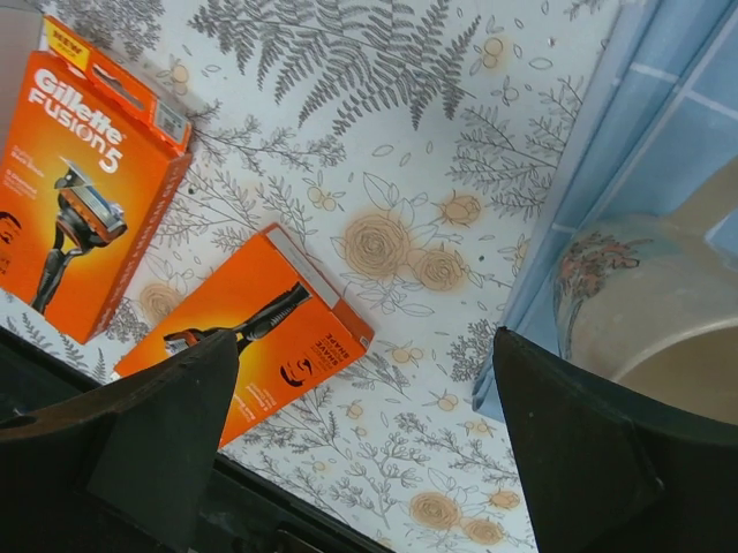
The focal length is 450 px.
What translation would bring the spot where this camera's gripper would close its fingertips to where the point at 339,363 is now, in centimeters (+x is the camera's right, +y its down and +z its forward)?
(-1.8, 3.3, 13.8)

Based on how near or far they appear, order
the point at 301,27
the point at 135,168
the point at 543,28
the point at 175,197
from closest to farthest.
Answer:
the point at 543,28 < the point at 301,27 < the point at 135,168 < the point at 175,197

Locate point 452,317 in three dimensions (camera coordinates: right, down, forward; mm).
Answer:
(52, 22, 284)

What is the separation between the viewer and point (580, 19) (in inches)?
8.26

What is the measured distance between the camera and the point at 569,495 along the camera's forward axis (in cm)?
9.2

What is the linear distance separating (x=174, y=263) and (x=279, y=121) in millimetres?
129

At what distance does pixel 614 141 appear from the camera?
0.223 meters

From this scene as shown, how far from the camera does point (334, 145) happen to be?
0.259m

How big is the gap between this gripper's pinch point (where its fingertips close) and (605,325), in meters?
0.082

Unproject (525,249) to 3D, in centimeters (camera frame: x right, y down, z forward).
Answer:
(8.9, -1.8, 25.8)

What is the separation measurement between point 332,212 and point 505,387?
0.170 m

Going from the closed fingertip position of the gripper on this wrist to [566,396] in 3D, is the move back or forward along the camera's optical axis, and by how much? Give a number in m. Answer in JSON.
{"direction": "back", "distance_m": 0.056}

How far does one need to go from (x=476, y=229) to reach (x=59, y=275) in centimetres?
28.6

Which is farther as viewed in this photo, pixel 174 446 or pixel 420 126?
pixel 420 126

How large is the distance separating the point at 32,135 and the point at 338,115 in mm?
190

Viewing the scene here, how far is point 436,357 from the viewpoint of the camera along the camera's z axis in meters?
0.299

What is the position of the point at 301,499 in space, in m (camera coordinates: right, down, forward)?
(-0.058, 0.186, 0.384)

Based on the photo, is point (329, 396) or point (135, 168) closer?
point (135, 168)

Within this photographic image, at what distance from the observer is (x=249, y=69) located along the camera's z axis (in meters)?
0.254

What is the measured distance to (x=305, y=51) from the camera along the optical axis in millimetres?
243

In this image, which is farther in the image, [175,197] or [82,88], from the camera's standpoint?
[175,197]

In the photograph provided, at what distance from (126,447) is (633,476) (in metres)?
0.085

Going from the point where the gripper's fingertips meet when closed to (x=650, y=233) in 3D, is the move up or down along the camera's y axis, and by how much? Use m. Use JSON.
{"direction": "up", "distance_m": 0.040}

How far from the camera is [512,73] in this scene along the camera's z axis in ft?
0.738

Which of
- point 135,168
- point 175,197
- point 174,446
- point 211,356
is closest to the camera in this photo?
point 174,446

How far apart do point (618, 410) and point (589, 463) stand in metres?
0.012

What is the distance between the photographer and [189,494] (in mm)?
108
